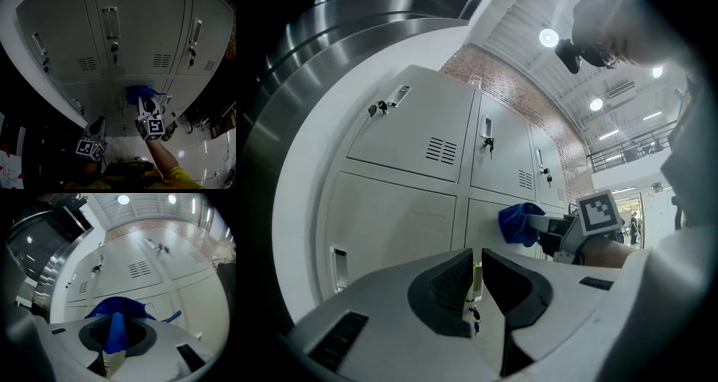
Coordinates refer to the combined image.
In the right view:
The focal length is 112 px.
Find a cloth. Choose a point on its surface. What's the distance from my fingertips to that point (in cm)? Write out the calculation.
Where the fingertips would meet: pixel (486, 243), depth ≈ 11.0 cm
Cloth: pixel (520, 222), depth ≈ 23.9 cm
Forward = object depth − fingertip depth = 23.9 − 11.0 = 12.9 cm
Right of the fingertips ≈ 8.2 cm
Down from the fingertips ≈ 1.5 cm
Distance = √(forward² + right² + down²) = √(12.9² + 8.2² + 1.5²) = 15.4 cm
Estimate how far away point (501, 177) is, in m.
0.325
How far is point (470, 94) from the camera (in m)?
0.347
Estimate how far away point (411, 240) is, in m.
0.185
